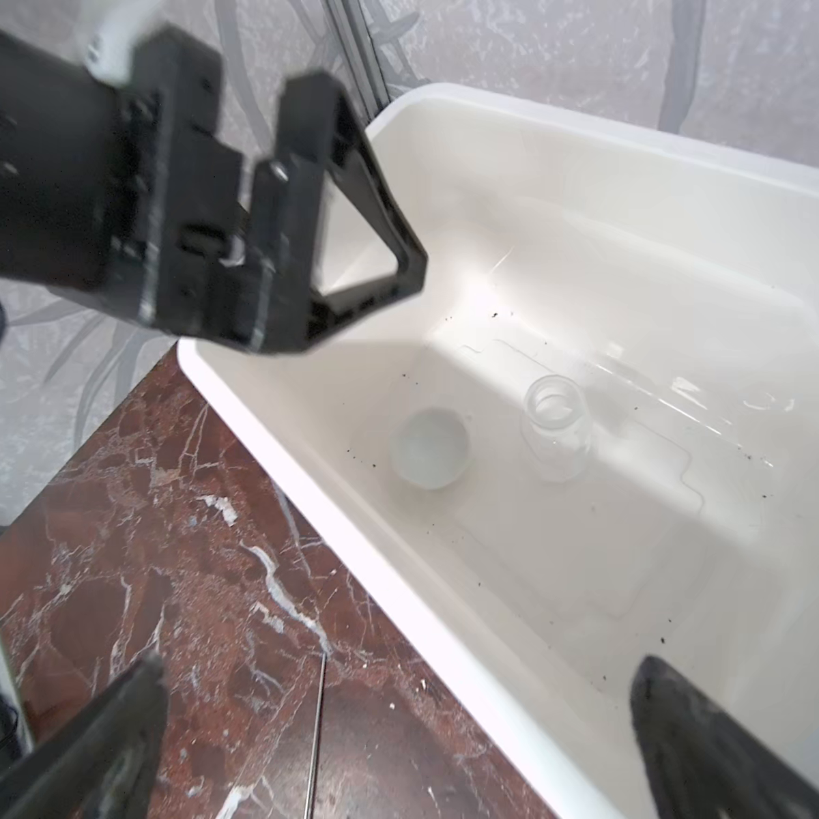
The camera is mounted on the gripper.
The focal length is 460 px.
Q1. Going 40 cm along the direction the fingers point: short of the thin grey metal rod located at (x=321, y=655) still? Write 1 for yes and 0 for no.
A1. 0

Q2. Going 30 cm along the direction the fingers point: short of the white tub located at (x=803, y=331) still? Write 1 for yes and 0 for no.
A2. 0

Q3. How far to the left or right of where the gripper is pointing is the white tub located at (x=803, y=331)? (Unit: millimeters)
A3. 204 right

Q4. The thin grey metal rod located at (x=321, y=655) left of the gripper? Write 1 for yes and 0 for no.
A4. 1

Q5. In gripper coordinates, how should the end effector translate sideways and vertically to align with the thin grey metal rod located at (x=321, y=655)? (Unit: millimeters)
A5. 50 left, then 219 down

